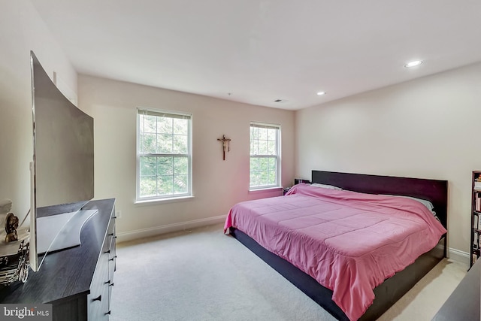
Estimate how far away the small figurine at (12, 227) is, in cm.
93.4
